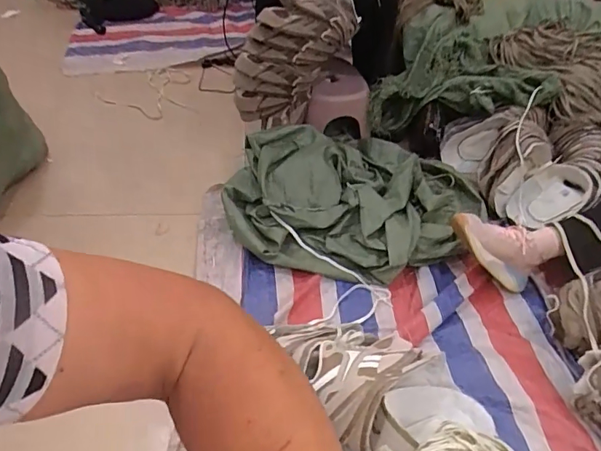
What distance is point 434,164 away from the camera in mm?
1298

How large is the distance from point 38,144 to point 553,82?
58.38 inches

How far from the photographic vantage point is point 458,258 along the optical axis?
3.739 feet

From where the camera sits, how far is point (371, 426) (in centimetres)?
72.6

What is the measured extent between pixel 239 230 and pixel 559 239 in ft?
2.418

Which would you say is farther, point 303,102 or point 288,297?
point 303,102

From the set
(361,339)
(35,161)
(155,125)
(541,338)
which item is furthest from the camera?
(155,125)

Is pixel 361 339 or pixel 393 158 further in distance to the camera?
pixel 393 158

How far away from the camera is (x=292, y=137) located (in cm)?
127.2

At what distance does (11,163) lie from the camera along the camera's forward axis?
1080 mm

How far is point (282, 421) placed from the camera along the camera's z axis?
22.7 centimetres

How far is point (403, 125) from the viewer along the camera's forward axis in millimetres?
1472

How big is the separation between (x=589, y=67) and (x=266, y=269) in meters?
1.160

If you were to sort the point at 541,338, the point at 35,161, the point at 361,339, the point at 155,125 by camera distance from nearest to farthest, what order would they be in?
1. the point at 361,339
2. the point at 541,338
3. the point at 35,161
4. the point at 155,125

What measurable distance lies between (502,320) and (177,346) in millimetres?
941

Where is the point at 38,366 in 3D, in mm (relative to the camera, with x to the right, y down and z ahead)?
(-107, 58, 189)

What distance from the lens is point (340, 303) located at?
1039mm

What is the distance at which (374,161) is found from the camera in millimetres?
1393

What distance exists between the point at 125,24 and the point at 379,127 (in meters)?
1.155

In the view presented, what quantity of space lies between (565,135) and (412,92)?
46.8 cm

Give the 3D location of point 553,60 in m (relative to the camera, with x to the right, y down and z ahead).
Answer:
(0.831, -0.542, 1.514)

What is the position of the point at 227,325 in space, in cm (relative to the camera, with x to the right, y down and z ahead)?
(-4.0, 5.5, 25.5)

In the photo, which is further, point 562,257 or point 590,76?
point 590,76
